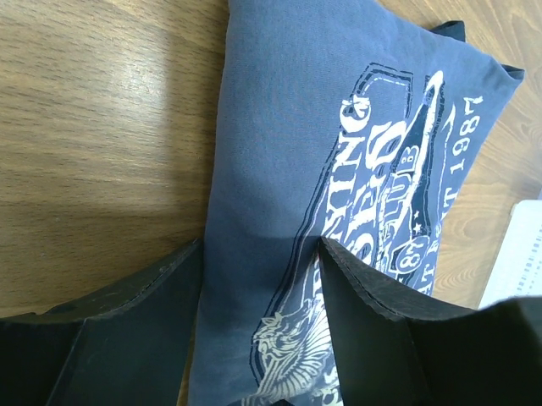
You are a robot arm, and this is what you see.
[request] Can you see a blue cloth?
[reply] yes
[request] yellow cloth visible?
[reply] no
